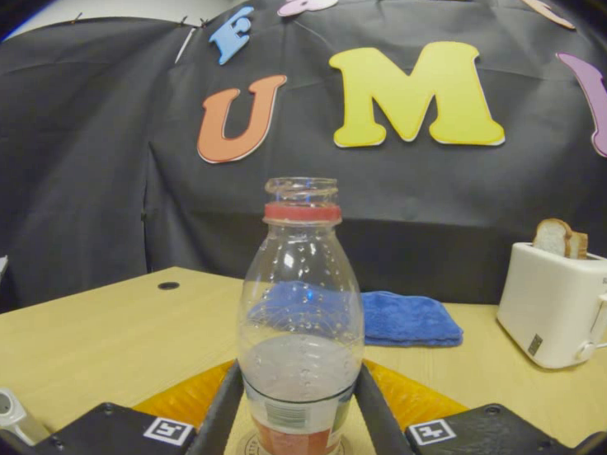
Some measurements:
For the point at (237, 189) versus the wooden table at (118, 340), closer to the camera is the wooden table at (118, 340).
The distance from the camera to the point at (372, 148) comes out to 56.3 centimeters.
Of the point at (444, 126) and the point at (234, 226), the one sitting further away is the point at (234, 226).
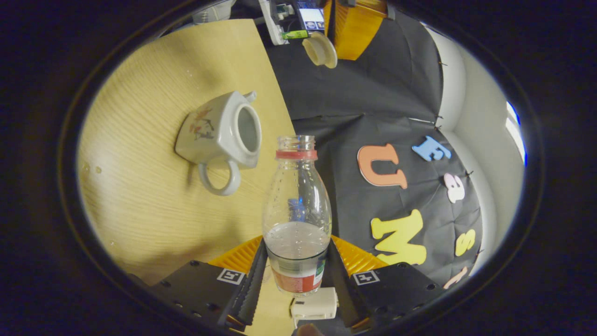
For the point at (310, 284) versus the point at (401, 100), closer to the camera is the point at (310, 284).
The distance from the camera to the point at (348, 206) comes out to 68.0 centimeters.
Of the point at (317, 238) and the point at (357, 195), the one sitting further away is the point at (357, 195).
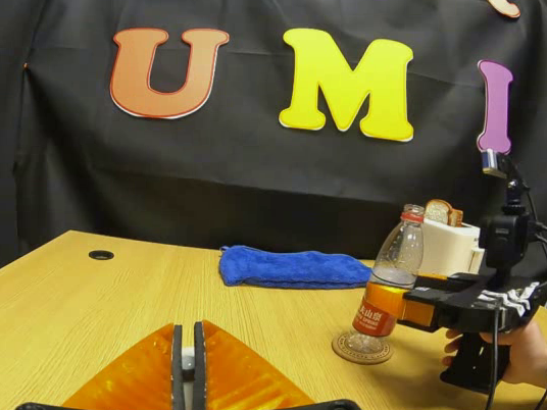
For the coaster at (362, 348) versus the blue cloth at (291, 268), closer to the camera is the coaster.
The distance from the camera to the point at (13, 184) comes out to 63.0 centimeters.
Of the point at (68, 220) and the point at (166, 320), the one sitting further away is the point at (68, 220).
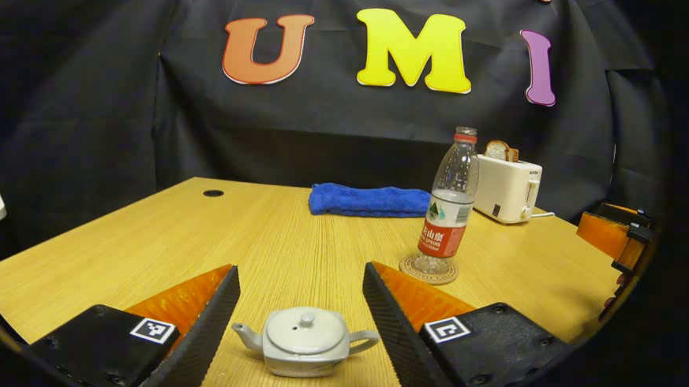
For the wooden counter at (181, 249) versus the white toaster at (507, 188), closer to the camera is the wooden counter.
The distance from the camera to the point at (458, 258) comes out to 35.2 centimeters.
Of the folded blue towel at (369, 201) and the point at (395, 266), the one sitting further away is the folded blue towel at (369, 201).
